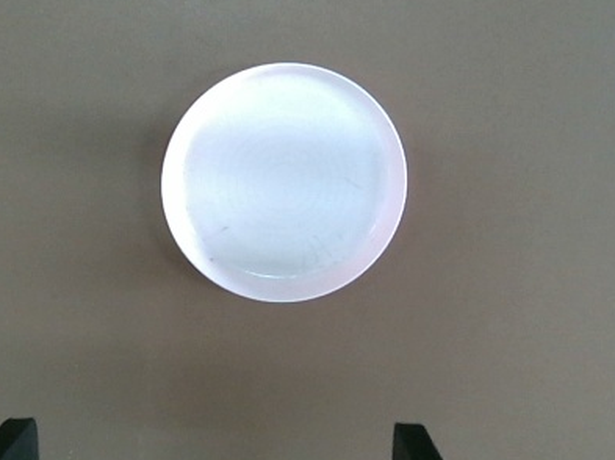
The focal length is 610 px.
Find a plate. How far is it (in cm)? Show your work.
Location: (285, 160)
Endpoints: (198, 268), (369, 97)
Span in the image = √((369 − 198)² + (268 − 97)²) = 242 px
Physical span ≈ 18.4 cm
Depth = focal length × physical span ÷ span in the image = 610 × 18.4 ÷ 242 = 46.4 cm
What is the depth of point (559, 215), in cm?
48.8
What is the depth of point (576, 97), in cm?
46.1
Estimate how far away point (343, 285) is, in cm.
48.1
